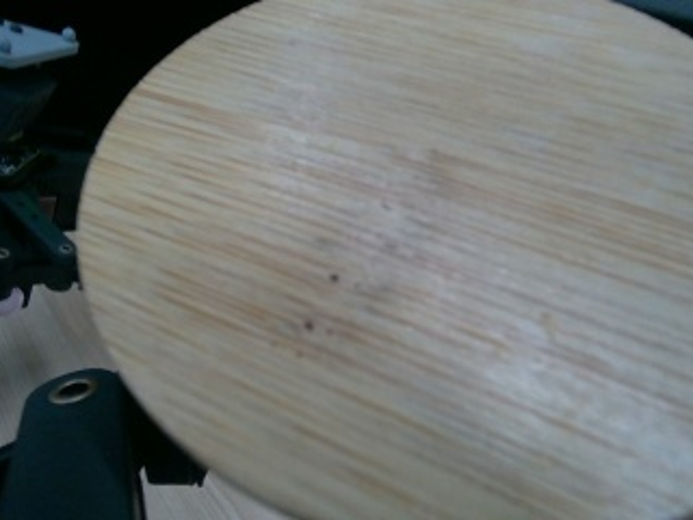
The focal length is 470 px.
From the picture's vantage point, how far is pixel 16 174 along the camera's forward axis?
0.683ft

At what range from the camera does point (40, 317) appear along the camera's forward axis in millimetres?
308

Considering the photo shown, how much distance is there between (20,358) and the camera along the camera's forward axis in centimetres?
28.5

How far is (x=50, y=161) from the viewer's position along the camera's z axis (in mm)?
230

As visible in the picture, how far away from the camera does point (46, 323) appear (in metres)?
0.304

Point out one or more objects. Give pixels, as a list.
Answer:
- lid (460,261)
